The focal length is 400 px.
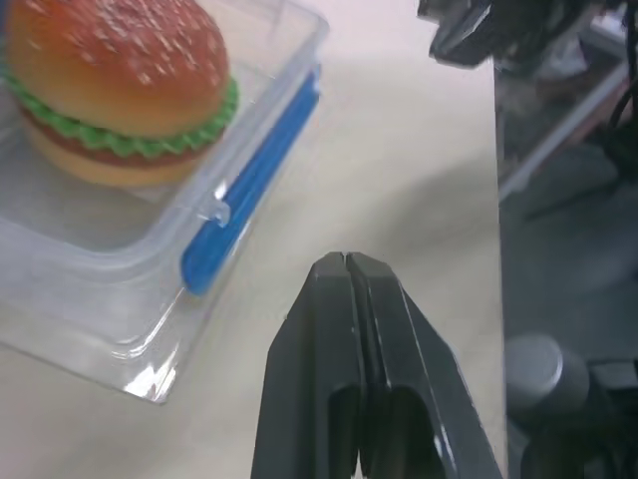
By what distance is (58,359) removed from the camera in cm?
15.1

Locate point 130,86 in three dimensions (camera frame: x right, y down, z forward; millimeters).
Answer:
(-76, -62, 156)

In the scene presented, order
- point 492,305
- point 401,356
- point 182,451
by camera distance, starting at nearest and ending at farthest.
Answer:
1. point 401,356
2. point 182,451
3. point 492,305

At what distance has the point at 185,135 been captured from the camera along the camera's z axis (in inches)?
7.30

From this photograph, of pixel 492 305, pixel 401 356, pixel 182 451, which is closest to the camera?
pixel 401 356

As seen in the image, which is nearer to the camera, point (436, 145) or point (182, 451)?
point (182, 451)

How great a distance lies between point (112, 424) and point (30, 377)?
1.43 inches

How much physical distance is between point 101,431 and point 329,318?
124 mm

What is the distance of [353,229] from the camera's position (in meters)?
0.23

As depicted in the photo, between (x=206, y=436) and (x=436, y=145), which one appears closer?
(x=206, y=436)

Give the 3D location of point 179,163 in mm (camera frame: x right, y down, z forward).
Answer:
(-69, -39, 195)

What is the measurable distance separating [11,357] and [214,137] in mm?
128

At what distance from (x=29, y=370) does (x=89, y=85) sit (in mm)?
112

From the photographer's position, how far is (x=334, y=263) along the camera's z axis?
8.4cm

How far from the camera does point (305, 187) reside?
9.29 inches

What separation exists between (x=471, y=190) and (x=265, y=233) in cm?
15.7

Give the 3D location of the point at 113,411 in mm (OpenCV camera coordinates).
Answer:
(-77, 64, 146)

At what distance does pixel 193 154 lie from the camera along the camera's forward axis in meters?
0.20

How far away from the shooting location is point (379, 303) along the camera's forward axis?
0.07 m

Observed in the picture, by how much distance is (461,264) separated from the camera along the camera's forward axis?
23.6cm

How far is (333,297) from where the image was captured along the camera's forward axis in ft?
0.23

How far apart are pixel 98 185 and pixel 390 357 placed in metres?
0.19

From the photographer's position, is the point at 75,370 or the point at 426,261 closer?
the point at 75,370
